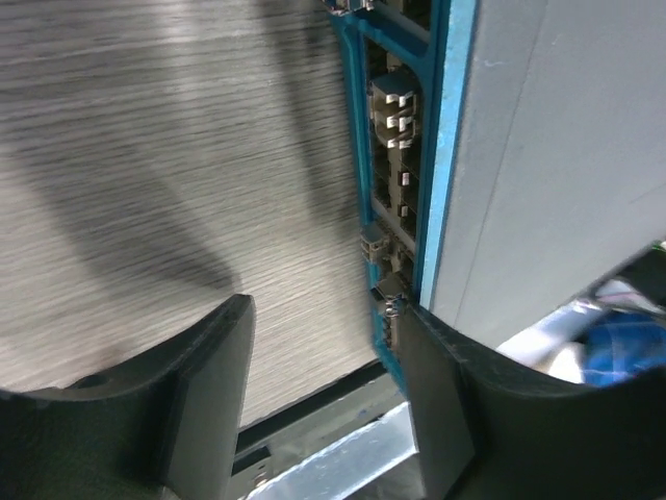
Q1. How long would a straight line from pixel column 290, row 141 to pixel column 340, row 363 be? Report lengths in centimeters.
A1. about 18.2 centimeters

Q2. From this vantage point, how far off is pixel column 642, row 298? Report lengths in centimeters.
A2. about 49.8 centimeters

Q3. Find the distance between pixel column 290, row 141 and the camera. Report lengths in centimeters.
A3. about 11.8 centimeters

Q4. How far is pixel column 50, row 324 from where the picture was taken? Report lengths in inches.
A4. about 4.7 inches

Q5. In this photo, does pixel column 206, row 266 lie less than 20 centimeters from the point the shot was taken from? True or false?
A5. true

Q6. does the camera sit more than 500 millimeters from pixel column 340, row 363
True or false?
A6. false

